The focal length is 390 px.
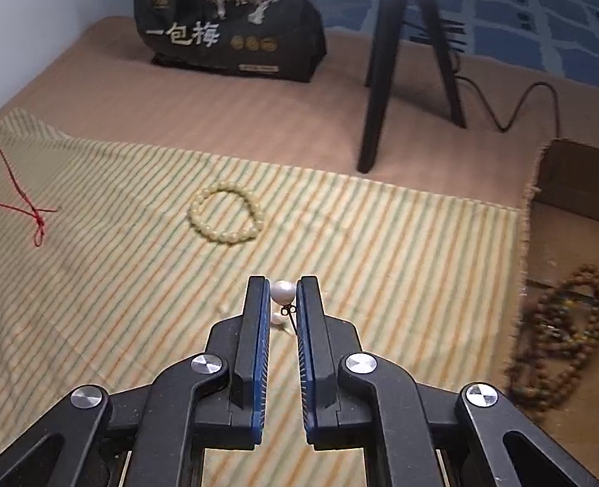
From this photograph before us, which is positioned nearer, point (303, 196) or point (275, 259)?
point (275, 259)

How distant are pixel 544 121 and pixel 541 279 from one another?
7.94 inches

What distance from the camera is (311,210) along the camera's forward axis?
28.7 cm

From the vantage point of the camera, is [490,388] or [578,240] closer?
[490,388]

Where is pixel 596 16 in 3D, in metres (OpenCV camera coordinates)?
(0.653, -0.448, 0.550)

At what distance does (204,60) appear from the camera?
411 millimetres

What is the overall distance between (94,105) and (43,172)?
12.1 cm

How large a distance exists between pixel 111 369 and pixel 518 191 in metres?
0.329

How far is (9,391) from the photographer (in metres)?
0.210

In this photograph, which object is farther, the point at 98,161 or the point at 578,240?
the point at 98,161

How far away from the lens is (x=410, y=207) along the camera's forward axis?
28.2 cm

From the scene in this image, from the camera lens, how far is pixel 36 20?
435 millimetres

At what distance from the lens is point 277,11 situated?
33.8cm

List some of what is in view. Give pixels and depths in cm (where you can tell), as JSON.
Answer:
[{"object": "small white pearl earring", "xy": [282, 290], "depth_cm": 11.5}, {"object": "brown bead necklace", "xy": [561, 330]}, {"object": "pale beaded bracelet", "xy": [227, 213]}]

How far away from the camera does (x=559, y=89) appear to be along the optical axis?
36.3 cm

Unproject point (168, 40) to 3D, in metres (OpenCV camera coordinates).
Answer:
(-0.159, -0.242, 0.407)

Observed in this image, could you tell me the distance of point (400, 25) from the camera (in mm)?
251
